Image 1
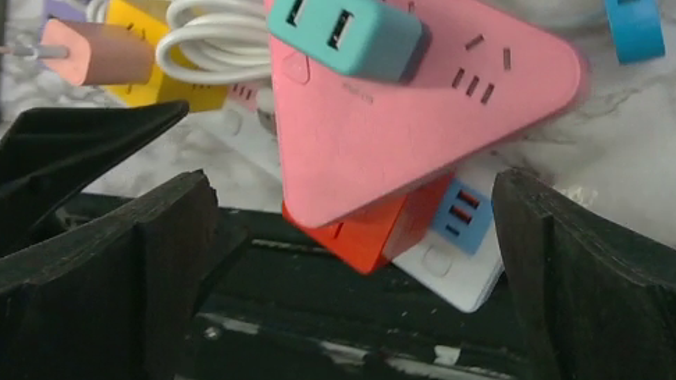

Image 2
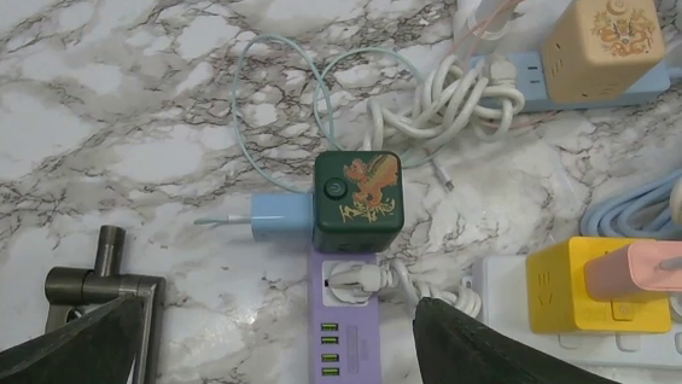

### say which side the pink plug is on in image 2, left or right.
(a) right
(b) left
a

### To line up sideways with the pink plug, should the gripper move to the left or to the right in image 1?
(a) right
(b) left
b

